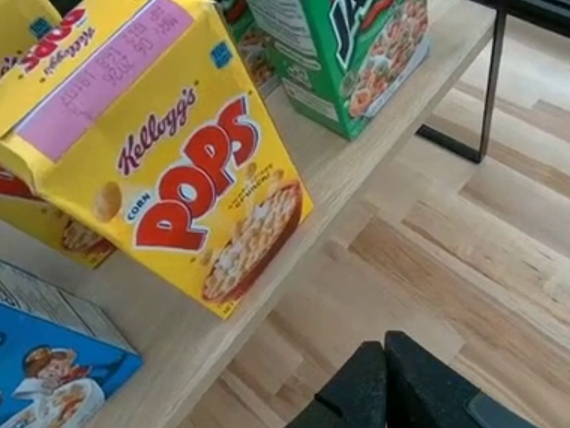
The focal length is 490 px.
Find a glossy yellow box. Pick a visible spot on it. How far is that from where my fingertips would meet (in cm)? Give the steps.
Where the fingertips would meet: pixel (383, 350), depth ~ 10.9 cm
Glossy yellow box: pixel (125, 122), depth ~ 13.6 cm
Ahead = object depth - fingertip depth = 13.6 - 10.9 = 2.7 cm
Right of the fingertips ~ -7.0 cm
Down from the fingertips ~ -5.9 cm
Total distance = sqrt(ahead**2 + right**2 + down**2) = sqrt(2.7**2 + (-7.0)**2 + (-5.9)**2) = 9.5 cm
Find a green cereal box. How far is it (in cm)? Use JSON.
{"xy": [351, 44], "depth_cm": 21.0}
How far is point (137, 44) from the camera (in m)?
0.132
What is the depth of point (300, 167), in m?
0.257
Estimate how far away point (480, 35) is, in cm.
26.7
